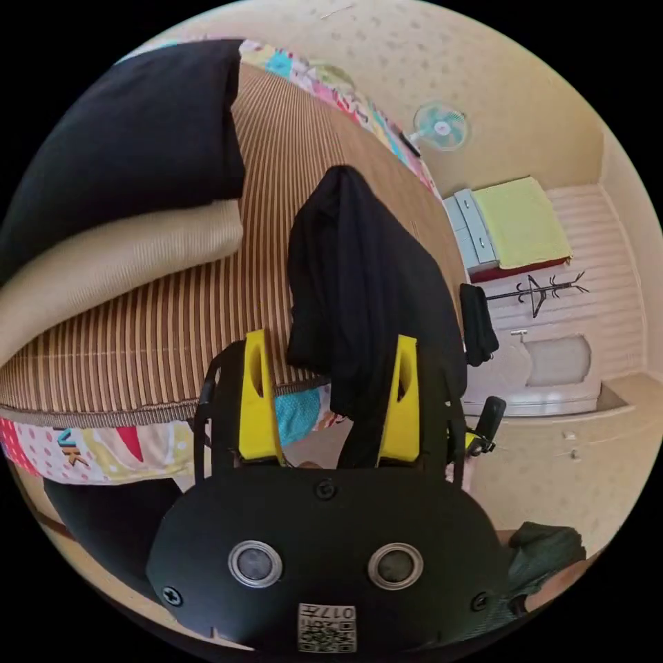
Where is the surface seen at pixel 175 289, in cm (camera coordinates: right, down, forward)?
(-16.1, -5.1, 15.6)

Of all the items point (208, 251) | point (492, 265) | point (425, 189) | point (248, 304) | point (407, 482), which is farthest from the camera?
point (492, 265)

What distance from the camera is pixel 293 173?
0.288 meters

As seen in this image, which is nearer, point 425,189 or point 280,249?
point 280,249

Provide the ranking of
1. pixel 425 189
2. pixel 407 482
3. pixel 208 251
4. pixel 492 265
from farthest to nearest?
pixel 492 265, pixel 425 189, pixel 208 251, pixel 407 482

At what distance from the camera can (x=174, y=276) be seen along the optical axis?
0.155 metres

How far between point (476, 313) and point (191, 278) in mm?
1213

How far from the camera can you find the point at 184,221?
0.358 ft

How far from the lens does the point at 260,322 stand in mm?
219

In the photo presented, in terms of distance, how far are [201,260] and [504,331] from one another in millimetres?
3353

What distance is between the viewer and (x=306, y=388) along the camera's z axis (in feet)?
0.821

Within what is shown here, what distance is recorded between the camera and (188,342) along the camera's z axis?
0.161m

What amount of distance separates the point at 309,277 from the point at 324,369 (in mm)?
120

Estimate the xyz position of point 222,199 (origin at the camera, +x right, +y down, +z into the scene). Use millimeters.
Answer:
(-89, -113, 117)

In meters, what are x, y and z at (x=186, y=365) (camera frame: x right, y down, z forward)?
(-0.142, 0.025, 0.157)

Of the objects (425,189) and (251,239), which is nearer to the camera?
(251,239)

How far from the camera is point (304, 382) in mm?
250

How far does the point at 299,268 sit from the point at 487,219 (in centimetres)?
299.8

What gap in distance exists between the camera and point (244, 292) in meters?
0.210

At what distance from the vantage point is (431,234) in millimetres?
785

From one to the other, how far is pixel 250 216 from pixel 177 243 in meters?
0.146

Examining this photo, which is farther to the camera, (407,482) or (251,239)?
(251,239)

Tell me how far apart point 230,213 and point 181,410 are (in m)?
0.189
